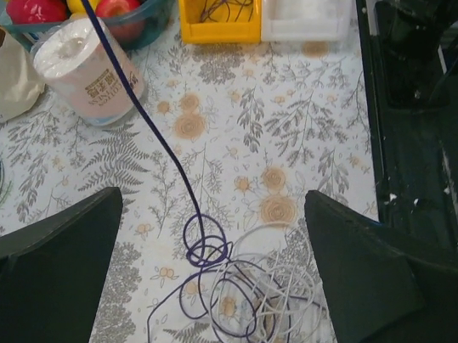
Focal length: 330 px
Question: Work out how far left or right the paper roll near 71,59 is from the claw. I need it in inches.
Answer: Left by 7.0 inches

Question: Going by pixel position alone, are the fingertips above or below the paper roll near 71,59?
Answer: Below

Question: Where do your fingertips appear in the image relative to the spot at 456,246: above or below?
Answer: Above

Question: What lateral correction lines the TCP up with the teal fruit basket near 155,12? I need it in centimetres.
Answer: Left by 9.0 centimetres

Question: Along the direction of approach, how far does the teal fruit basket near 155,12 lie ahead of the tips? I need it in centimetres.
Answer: 39.7 centimetres

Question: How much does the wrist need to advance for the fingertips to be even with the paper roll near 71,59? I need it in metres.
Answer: 0.270 metres

